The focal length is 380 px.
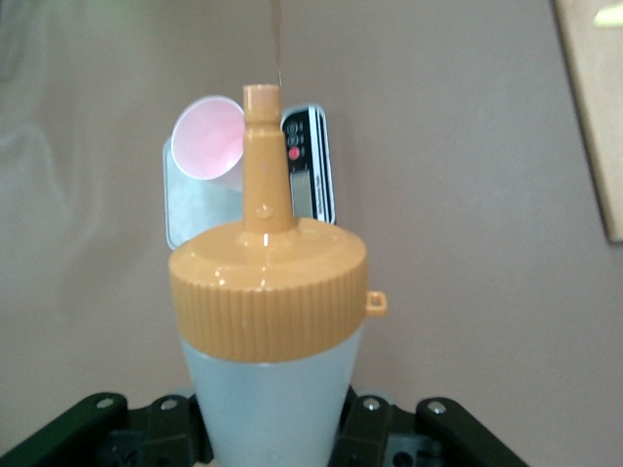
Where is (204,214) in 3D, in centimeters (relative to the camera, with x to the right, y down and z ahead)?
(-12.1, -2.3, 41.9)

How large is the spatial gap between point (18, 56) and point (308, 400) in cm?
79.5

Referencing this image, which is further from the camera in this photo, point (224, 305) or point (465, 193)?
point (465, 193)

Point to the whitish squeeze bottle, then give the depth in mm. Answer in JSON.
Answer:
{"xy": [272, 409], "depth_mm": 90}

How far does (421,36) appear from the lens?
1.324 ft

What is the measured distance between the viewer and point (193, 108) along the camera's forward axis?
1.106ft

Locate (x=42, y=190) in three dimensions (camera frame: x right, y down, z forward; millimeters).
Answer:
(-409, -68, 563)

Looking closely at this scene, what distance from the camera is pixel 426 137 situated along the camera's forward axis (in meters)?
0.388

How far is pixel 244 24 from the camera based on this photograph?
18.92 inches

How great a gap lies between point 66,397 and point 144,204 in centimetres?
27.7

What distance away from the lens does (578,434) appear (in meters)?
0.315

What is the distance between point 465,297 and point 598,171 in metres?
0.158

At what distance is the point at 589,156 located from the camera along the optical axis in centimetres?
33.6

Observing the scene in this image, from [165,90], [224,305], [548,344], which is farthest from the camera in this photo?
[165,90]

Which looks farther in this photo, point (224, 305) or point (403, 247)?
point (403, 247)

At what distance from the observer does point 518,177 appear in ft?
1.165

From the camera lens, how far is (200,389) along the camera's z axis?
9.7 centimetres

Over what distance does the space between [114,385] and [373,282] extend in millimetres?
356
